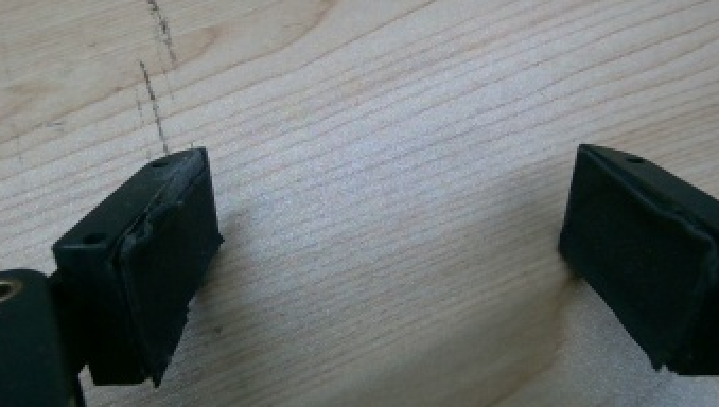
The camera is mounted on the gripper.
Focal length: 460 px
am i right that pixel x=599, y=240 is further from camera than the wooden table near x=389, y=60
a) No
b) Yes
a)
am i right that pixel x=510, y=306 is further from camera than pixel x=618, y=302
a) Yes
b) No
a)
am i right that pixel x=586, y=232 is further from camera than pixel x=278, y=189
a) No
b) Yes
a)
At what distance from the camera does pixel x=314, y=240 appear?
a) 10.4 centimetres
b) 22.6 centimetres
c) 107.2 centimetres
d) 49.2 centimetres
a)
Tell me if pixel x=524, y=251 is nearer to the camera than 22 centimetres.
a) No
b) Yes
b)
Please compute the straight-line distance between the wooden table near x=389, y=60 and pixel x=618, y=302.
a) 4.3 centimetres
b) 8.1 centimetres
b)
